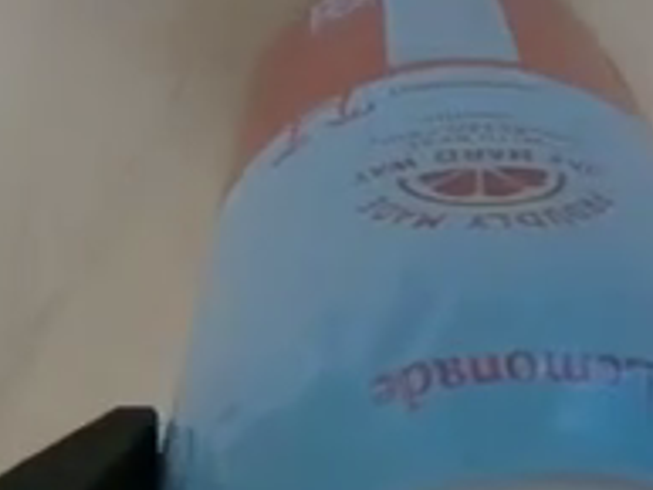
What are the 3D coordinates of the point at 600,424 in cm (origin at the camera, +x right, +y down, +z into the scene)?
(2.0, 1.3, 7.9)

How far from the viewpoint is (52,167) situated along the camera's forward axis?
19.9 centimetres

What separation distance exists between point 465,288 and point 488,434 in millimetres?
15

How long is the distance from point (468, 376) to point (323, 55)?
0.245 feet

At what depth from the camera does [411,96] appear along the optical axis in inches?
4.74

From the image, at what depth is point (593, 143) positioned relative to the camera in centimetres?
11.3

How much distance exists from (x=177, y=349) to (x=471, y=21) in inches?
4.01

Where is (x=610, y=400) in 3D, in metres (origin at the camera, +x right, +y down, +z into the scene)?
(0.021, 0.012, 0.081)

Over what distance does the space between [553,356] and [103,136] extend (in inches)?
5.16

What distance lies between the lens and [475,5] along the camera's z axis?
0.151m

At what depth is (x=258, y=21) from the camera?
0.190 m

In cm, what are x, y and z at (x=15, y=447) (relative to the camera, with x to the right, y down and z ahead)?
(-6.3, 4.2, 22.5)

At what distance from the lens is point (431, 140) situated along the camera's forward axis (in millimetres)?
110

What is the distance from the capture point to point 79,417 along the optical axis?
223 mm

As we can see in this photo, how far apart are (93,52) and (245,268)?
96 millimetres

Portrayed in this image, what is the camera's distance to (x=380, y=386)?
84mm

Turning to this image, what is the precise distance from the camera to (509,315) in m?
0.087
